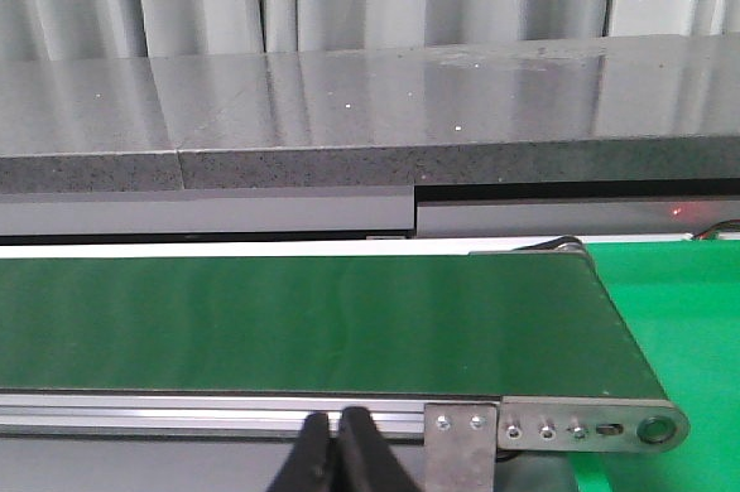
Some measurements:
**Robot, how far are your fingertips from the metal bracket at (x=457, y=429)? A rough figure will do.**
About 18 centimeters.

